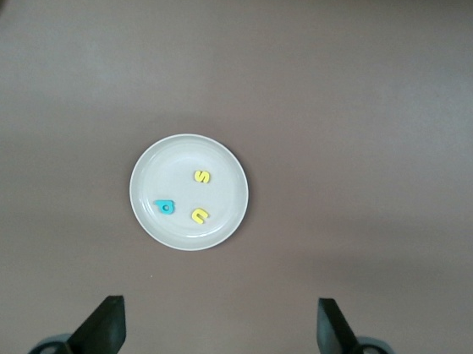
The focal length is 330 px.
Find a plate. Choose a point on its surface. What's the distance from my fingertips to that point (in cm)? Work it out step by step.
Where the fingertips would meet: pixel (224, 305), depth ≈ 16.4 cm
Plate: pixel (188, 188), depth ≈ 56.3 cm
Ahead = object depth − fingertip depth = 56.3 − 16.4 = 39.9 cm
Right of the fingertips ≈ -8.8 cm
Down from the fingertips ≈ -5.5 cm
Total distance = √(ahead² + right² + down²) = √(39.9² + (-8.8)² + (-5.5)²) = 41.2 cm
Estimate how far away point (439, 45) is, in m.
0.520
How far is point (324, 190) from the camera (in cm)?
56.3
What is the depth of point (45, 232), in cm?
58.9
